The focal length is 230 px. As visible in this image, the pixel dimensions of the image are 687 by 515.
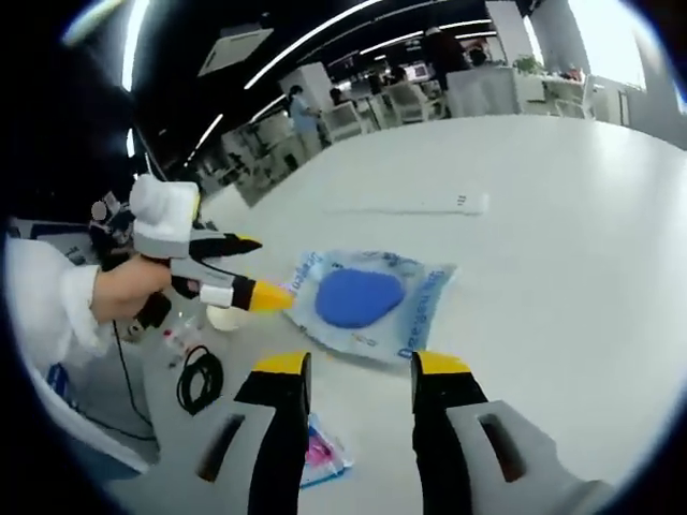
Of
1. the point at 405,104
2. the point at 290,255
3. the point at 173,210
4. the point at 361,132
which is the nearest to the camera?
the point at 173,210

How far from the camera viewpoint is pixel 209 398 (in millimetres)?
197

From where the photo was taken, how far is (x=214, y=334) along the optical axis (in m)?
0.310

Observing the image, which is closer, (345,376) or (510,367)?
(510,367)

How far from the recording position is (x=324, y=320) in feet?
0.770

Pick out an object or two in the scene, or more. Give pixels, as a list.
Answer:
- pink-and-blue wrapper [322, 456]
- coiled black cable [200, 378]

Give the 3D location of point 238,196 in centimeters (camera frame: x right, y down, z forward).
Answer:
(-112.2, -52.0, 194.0)

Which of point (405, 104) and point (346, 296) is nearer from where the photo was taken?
point (346, 296)

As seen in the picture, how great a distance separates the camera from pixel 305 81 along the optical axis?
3.960 meters

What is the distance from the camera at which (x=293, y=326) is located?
0.260 m

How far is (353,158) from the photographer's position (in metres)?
0.694

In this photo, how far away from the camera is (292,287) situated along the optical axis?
29.2 cm

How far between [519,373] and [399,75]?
2.808 m

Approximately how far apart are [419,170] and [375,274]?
11.51 inches

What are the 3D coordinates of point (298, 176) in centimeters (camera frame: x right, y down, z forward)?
(-21.3, -28.1, 80.7)

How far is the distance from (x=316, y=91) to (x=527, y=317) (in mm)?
5567

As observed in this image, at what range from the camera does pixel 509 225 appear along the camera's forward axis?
23.5cm

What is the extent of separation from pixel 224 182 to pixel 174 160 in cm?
151.9
